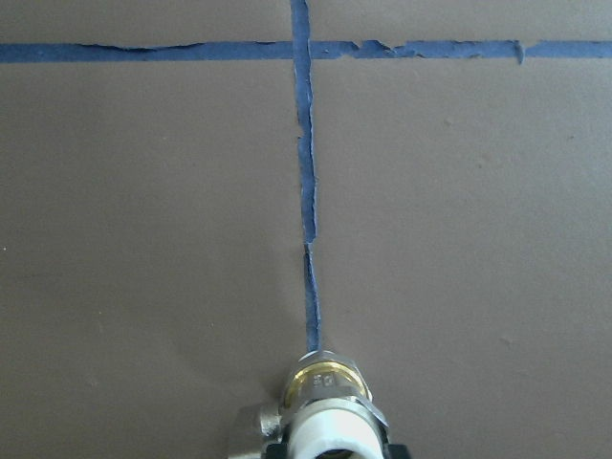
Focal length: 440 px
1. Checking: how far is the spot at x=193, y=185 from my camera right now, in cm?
23.5 cm
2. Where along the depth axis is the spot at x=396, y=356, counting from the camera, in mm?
244 mm
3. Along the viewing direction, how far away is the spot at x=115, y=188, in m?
0.231 m
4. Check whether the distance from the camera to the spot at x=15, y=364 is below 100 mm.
no
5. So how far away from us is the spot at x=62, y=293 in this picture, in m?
0.227 m
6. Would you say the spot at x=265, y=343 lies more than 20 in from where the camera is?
no
